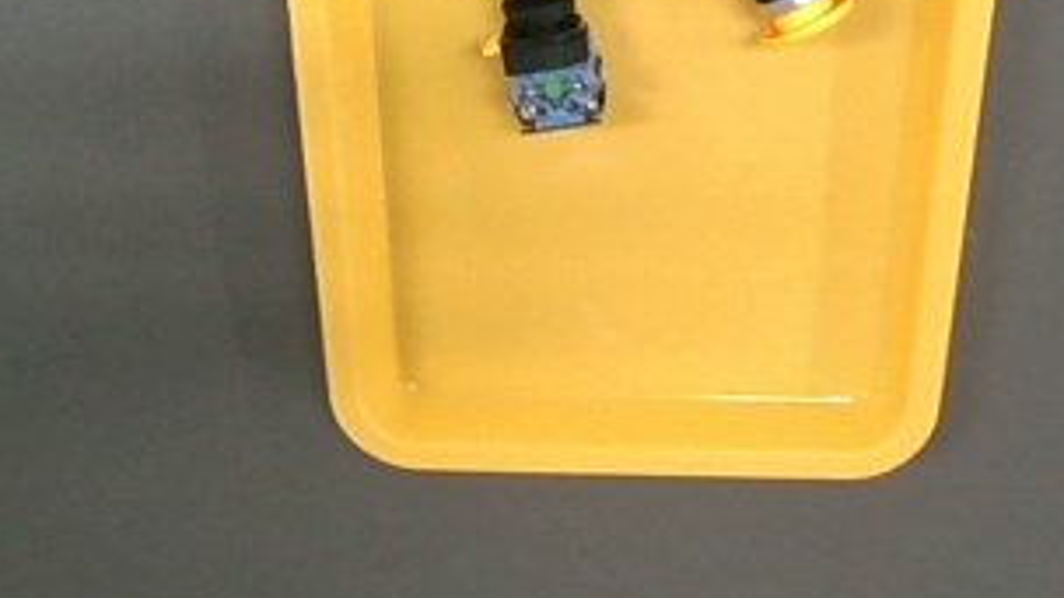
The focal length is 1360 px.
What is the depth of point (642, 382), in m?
0.622
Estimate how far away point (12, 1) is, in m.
0.543
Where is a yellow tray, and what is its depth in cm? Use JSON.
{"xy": [694, 285], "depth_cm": 59.9}
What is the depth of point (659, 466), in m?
0.619
